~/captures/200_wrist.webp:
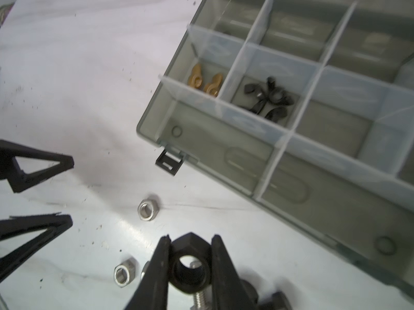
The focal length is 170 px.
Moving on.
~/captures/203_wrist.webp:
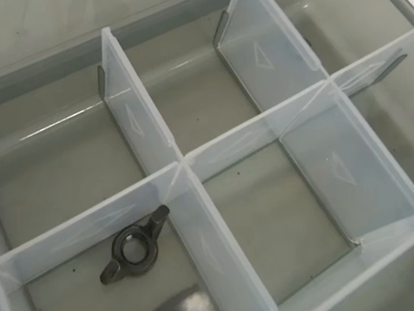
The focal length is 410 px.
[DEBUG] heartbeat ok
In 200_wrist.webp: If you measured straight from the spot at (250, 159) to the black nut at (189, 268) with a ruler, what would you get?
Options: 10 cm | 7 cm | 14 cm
14 cm
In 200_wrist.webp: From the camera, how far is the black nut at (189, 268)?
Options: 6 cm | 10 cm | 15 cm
10 cm
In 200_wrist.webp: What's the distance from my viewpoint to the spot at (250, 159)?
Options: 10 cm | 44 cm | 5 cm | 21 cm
21 cm
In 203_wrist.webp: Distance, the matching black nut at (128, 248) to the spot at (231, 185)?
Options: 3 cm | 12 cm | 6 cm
6 cm
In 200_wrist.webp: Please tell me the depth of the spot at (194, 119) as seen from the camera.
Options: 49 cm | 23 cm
23 cm
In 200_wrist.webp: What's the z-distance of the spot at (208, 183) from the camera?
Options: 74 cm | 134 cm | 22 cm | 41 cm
22 cm
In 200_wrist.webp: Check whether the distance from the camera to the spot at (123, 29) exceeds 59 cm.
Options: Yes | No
No
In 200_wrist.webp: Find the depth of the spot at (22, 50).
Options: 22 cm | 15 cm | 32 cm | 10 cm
32 cm
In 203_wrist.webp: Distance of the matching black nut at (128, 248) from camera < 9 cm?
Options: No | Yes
No
